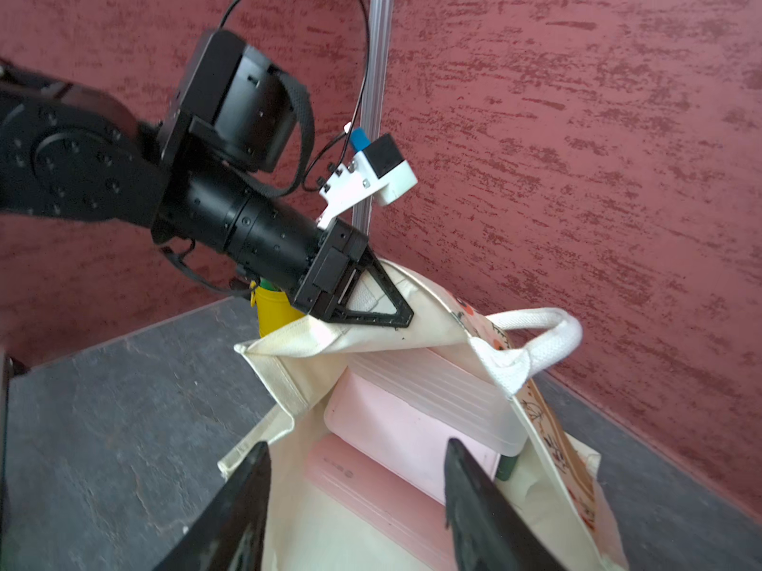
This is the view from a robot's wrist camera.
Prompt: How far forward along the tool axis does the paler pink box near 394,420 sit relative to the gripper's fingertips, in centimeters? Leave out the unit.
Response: 19.4

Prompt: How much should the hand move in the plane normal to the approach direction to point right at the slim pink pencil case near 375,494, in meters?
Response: right: 0.024 / down: 0.260

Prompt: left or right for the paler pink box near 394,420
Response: right

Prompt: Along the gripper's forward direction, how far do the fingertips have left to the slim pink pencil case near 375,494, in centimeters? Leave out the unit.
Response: 15.0

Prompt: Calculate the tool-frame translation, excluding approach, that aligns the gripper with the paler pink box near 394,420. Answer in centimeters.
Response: right: 4.6 / down: 20.5

